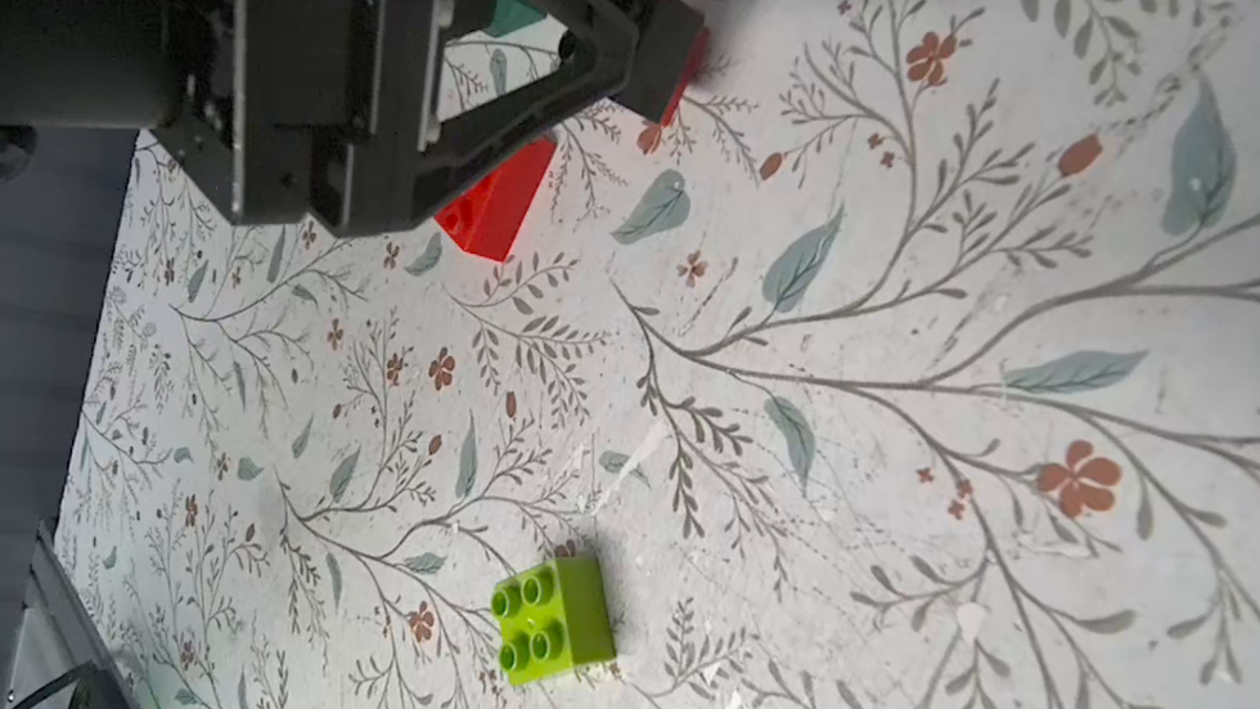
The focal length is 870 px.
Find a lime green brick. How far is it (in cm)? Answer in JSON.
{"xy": [548, 605], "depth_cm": 27.5}
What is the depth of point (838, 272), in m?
0.24
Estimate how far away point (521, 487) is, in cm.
31.9
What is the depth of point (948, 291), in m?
0.22
